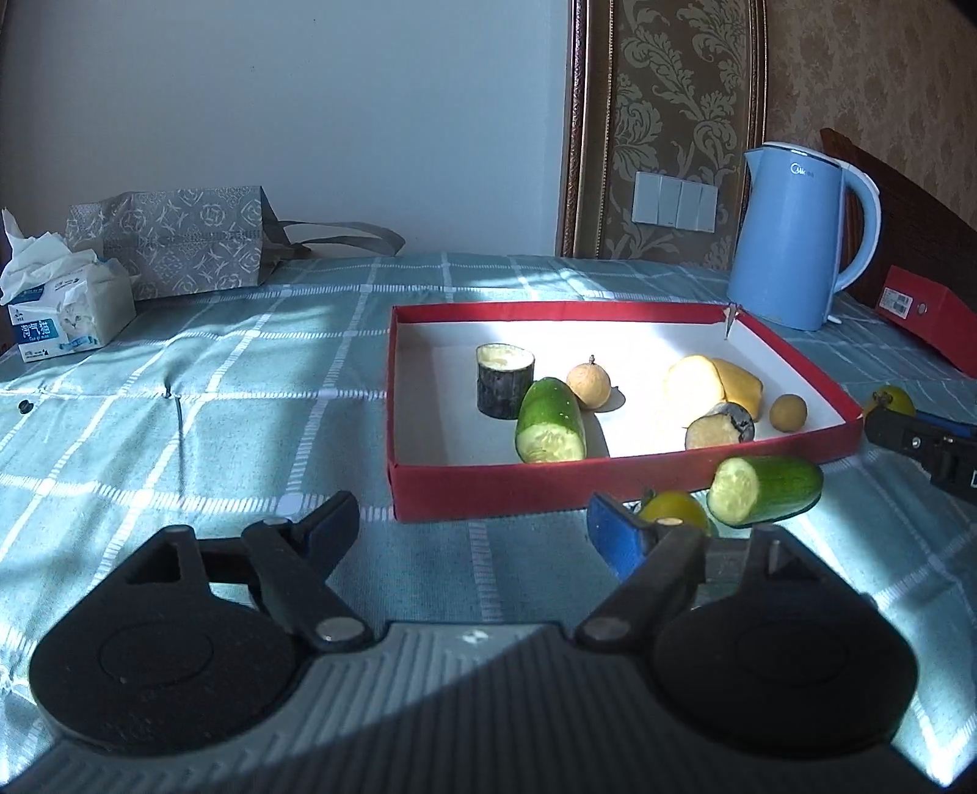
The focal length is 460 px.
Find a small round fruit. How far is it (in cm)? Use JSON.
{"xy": [788, 413], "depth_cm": 25.8}
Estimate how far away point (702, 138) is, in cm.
64.7
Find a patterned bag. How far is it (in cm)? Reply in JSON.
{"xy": [177, 239], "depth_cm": 43.0}
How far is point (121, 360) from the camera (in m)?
0.323
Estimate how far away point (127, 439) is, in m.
0.228
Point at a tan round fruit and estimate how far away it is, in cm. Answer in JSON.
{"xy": [590, 382], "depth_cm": 27.3}
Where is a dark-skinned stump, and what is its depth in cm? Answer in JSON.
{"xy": [504, 380], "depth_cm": 25.6}
